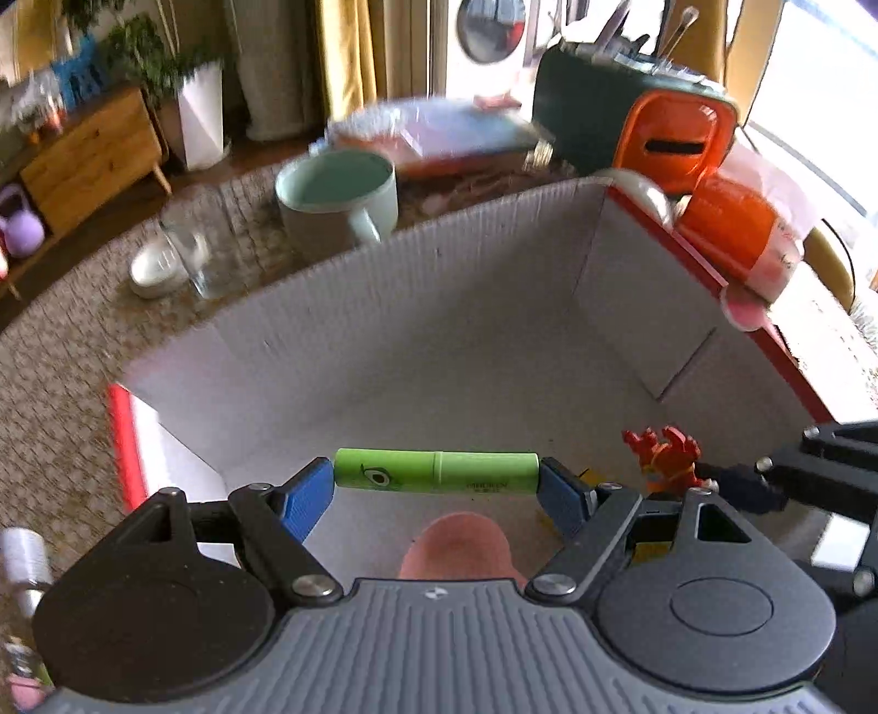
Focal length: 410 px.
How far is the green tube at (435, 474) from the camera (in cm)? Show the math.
Real size ≈ 1.5 cm
Edge pixels: (435, 491), (436, 451)
Apparent size = √((436 - 435)² + (491 - 451)²) = 40 px
Distance from the camera = focal length × real size / apparent size = 410 × 1.5 / 40 = 15.4 cm
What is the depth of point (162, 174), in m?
1.157
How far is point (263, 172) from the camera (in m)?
0.402
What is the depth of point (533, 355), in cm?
26.8
